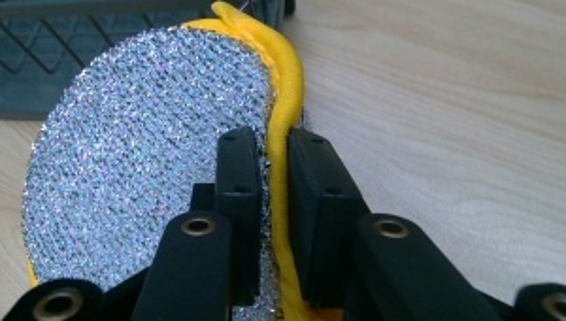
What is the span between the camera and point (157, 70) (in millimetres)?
126

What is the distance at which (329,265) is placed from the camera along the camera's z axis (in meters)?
0.083

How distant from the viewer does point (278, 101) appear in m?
0.116

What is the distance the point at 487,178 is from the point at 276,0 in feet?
0.469

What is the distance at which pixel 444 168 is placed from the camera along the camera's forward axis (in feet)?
0.712

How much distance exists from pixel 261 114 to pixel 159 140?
0.033 metres

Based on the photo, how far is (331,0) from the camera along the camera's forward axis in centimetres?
27.7

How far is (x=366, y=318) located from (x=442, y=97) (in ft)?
0.611

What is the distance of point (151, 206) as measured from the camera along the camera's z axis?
0.117 m

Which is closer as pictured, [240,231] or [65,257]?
[240,231]

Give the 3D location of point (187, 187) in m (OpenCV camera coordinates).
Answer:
(-0.027, 0.008, 0.115)

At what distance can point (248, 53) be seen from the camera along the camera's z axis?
0.401 feet

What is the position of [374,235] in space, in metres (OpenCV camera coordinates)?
(0.016, 0.013, 0.074)

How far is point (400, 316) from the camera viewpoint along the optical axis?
5.9cm

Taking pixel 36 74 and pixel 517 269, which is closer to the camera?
pixel 517 269

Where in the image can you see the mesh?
(142, 150)

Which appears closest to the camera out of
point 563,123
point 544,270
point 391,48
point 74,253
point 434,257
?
point 434,257

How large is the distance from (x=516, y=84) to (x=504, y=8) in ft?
0.178
